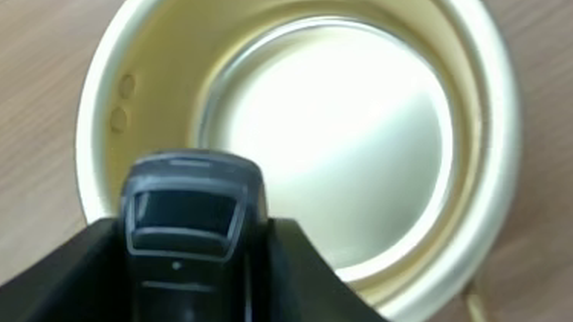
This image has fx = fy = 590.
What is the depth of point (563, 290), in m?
0.229
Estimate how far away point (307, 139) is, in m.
0.273
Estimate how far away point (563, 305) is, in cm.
22.8
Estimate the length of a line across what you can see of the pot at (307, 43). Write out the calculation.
Physical span ~ 16.6 cm
Edges: (89, 68), (516, 162)
Apparent span = sqrt((516 - 89)**2 + (162 - 68)**2) = 437 px
